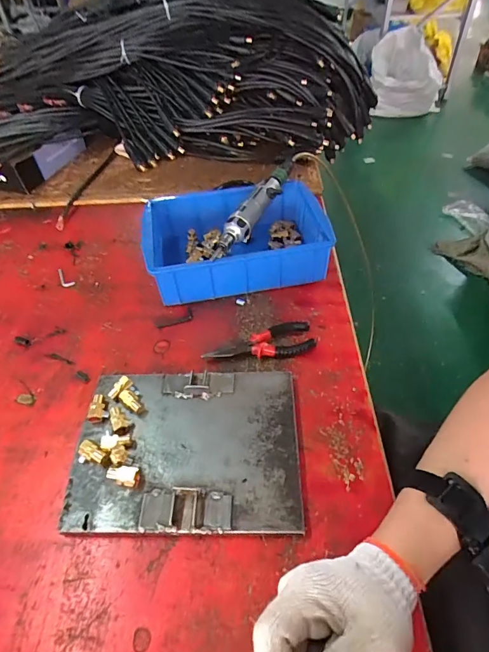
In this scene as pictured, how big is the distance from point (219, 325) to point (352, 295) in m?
1.09

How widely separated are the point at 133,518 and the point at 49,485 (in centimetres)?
11.9

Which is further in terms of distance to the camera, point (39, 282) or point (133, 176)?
point (133, 176)

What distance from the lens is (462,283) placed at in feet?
5.47

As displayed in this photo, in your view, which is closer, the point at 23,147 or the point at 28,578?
the point at 28,578

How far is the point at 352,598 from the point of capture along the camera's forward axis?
267 mm

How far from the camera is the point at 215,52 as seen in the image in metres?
0.91

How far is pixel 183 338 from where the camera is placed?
0.58 metres

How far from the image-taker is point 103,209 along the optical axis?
835 millimetres

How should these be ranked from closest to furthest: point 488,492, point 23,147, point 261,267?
point 488,492, point 261,267, point 23,147

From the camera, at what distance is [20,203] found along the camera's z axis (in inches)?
33.71

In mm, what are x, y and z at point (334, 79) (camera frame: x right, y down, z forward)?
(228, -626, 977)

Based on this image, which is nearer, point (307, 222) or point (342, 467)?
point (342, 467)

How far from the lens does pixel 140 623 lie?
0.36m

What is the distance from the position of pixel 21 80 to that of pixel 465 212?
6.323 feet

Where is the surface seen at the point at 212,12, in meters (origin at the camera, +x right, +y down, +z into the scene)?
(-0.072, -0.706, 0.865)

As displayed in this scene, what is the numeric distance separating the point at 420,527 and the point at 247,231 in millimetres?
444

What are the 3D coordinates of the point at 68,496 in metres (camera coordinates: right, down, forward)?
(-0.189, 0.184, 0.426)

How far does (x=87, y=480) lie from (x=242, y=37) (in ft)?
3.24

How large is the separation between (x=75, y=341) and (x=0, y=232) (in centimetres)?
36.7

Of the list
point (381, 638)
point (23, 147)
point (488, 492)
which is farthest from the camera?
point (23, 147)

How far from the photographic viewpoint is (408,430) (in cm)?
53.0

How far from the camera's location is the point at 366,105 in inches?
40.87
